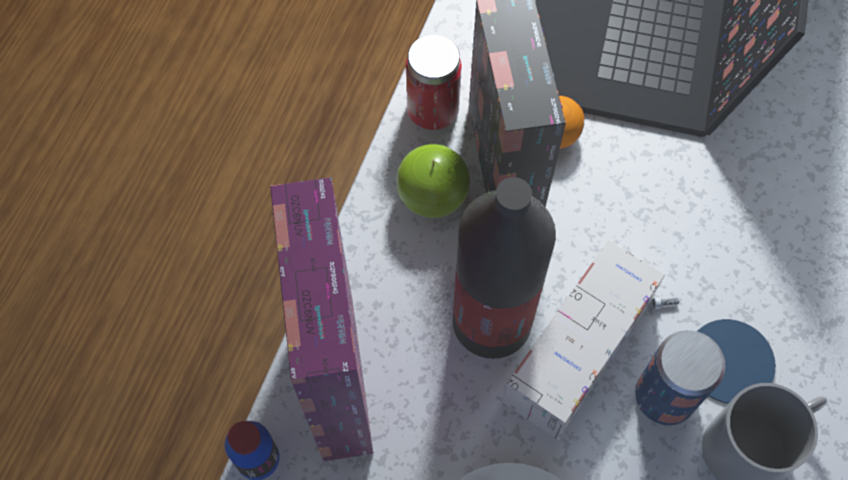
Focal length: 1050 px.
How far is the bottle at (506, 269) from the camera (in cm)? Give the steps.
Actual size ≈ 8.3 cm
Opposite edges: (457, 257), (544, 278)
Apparent size = √((544 − 457)² + (278 − 257)²) = 89 px
Depth = focal length × actual size ÷ apparent size = 1050 × 8.3 ÷ 89 = 97.9 cm
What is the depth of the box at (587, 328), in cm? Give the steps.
Actual size ≈ 20.6 cm
Opposite edges: (527, 418), (636, 256)
Apparent size = √((636 − 527)² + (418 − 256)²) = 195 px
Depth = focal length × actual size ÷ apparent size = 1050 × 20.6 ÷ 195 = 110.9 cm
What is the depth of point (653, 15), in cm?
131.0
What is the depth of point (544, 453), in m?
1.098
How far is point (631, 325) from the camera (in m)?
1.086
